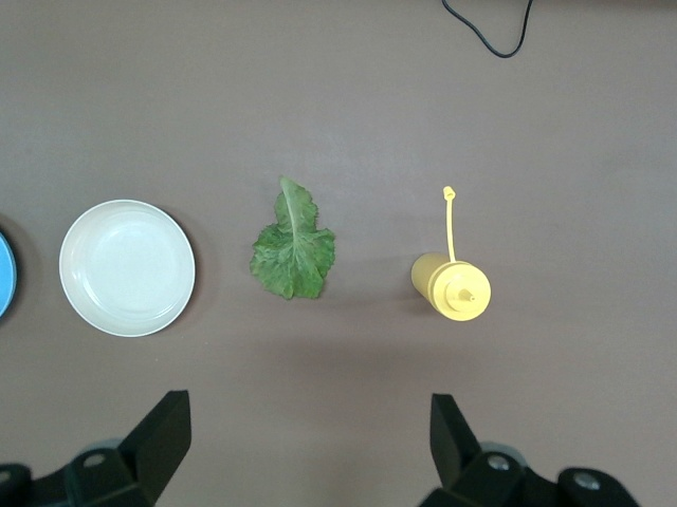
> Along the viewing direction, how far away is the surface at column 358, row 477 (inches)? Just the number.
24.5
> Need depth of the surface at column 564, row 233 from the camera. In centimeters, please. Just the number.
58.3
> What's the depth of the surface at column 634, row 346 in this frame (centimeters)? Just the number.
59.3
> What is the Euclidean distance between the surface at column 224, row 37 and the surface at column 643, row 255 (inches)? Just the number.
26.6
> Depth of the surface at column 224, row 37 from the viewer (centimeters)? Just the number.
57.7
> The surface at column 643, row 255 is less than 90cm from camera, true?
Yes.
